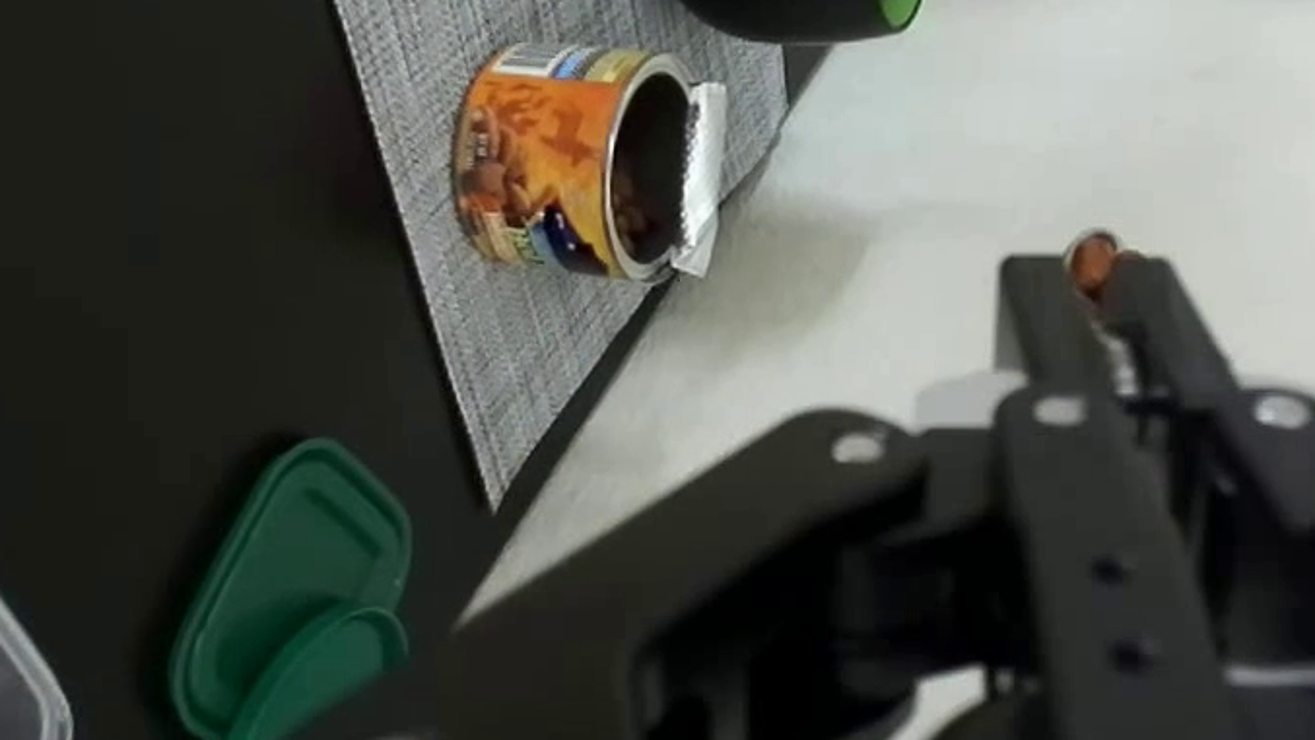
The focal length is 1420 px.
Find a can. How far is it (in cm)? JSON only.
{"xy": [540, 158], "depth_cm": 48.7}
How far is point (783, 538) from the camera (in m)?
0.106
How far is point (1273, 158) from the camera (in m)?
0.750
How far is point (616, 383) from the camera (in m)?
0.651
